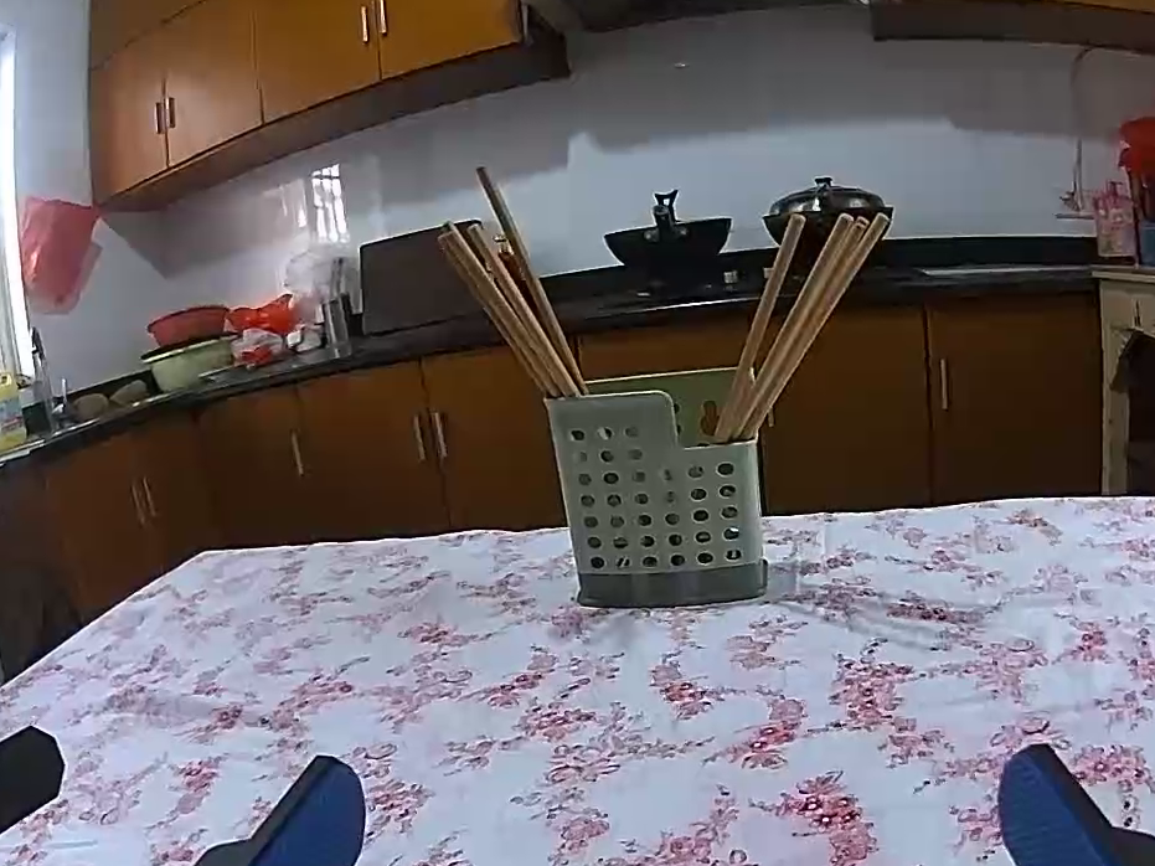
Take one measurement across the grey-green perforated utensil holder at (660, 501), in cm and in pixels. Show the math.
Actual size ≈ 12.8 cm
Edge pixels: (563, 497), (758, 482)
Size in pixels = √((758 - 563)² + (497 - 482)²) = 196 px
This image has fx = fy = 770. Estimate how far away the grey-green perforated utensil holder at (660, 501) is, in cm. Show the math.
Distance from the camera = focal length · actual size / size in pixels = 770 · 12.8 / 196 = 50.3 cm
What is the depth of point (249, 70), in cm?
166.3
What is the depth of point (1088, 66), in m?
1.722
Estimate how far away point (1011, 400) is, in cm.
157.0
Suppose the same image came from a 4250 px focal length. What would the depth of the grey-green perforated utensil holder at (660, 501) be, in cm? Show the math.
Distance from the camera = focal length · actual size / size in pixels = 4250 · 12.8 / 196 = 277.6 cm
